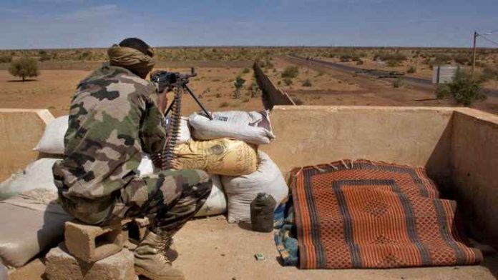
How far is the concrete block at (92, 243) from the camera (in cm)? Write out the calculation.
Edge pixels: (63, 241), (127, 240)
Real size ≈ 36.9 cm
Size in pixels = √((127 − 63)² + (241 − 240)²) = 64 px
Focal length ≈ 510 px
Depth = focal length × real size / size in pixels = 510 × 36.9 / 64 = 294.0 cm
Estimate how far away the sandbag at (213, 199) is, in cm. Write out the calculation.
Edge pixels: (216, 175), (197, 217)
Real size ≈ 42.6 cm
Size in pixels = √((216 − 197)² + (217 − 175)²) = 46 px
Depth = focal length × real size / size in pixels = 510 × 42.6 / 46 = 472.3 cm
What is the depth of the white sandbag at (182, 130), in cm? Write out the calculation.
Edge pixels: (181, 116), (181, 142)
Real size ≈ 24.9 cm
Size in pixels = 142 − 116 = 26 px
Depth = focal length × real size / size in pixels = 510 × 24.9 / 26 = 488.4 cm
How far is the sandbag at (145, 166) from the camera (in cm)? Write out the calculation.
Edge pixels: (145, 153), (145, 175)
Real size ≈ 19.2 cm
Size in pixels = 175 − 153 = 22 px
Depth = focal length × real size / size in pixels = 510 × 19.2 / 22 = 445.1 cm
